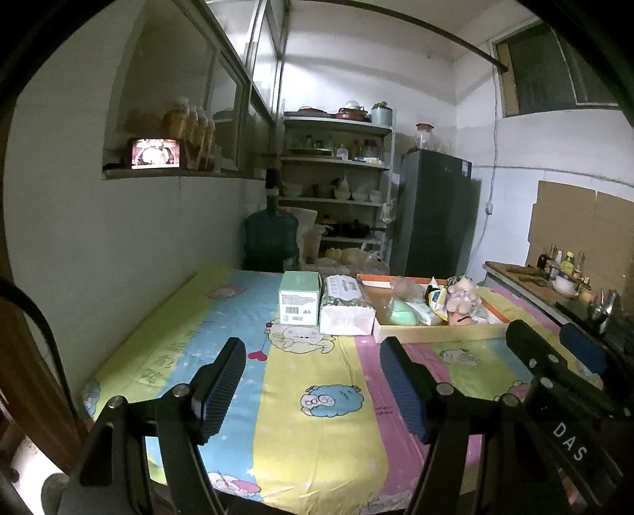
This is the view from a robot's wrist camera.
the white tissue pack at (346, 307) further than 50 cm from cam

nope

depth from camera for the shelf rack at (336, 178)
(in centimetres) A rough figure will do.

221 cm

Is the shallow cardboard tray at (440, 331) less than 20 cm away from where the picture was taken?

nope

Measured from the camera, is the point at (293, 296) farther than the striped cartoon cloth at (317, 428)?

yep

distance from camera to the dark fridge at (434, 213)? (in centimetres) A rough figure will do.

191 cm

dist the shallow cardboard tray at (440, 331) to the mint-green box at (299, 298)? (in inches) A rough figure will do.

10 in

